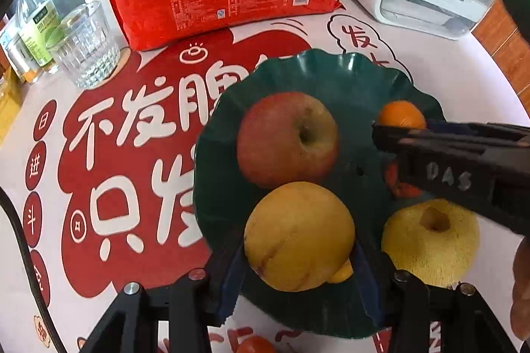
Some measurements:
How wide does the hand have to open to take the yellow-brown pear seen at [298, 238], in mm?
approximately 48mm
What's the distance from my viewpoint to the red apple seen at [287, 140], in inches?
approximately 4.9in
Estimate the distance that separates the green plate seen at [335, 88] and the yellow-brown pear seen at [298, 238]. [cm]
approximately 15.7cm
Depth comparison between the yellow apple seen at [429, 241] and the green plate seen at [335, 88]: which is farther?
the green plate
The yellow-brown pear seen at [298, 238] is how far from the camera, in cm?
approximately 8.5cm
